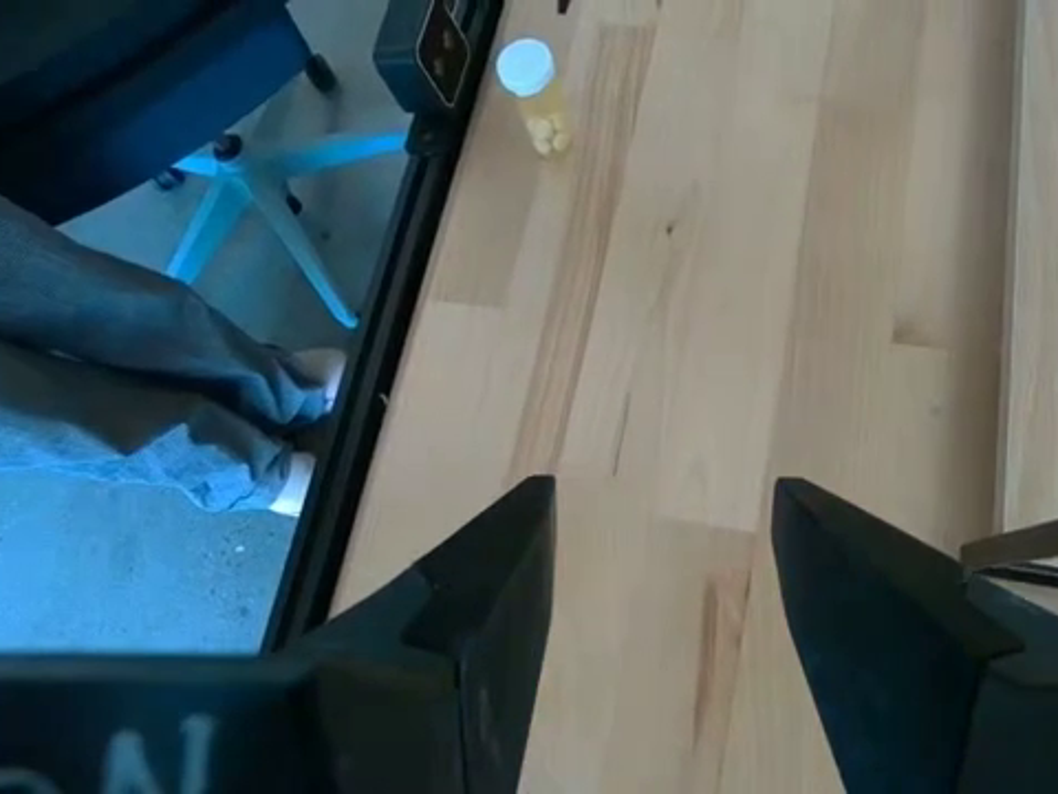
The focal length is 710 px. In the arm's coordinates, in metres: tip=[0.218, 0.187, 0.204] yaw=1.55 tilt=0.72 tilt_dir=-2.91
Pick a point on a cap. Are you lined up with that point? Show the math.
Cap: pixel (525, 58)
Spot straight below the gripper: (728, 592)
Error right in the image ~ -0.079 m
Error up in the image ~ 0.239 m
Image right, in the arm's axes = (cos(yaw), sin(yaw)) = (cos(1.55), sin(1.55)) = (0.021, 1.000)
Image up, in the arm's axes = (-sin(yaw), cos(yaw)) = (-1.000, 0.021)
Move = error right * image right + error up * image up = -0.079 * (0.021, 1.000) + 0.239 * (-1.000, 0.021) = (-0.241, -0.074) m
Goal = tip + move = (0.218, 0.187) + (-0.241, -0.074) = (-0.023, 0.113) m
Length of the move = sqrt((-0.241)**2 + (-0.074)**2) = 0.252 m
Lined up (within 0.02 m)? 0.252 >= 0.02, so no
